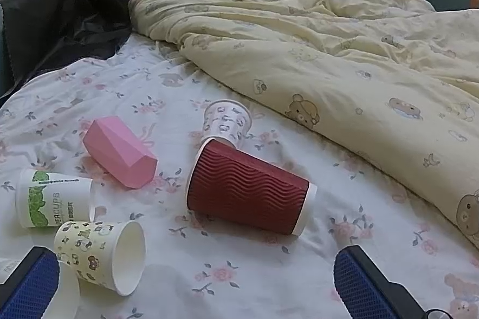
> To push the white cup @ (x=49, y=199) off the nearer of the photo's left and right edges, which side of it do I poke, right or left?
Right.
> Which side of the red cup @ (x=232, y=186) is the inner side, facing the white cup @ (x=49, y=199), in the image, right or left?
Left.
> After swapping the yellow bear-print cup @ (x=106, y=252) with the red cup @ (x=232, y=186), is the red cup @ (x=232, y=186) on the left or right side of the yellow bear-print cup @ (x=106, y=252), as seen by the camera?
Left.
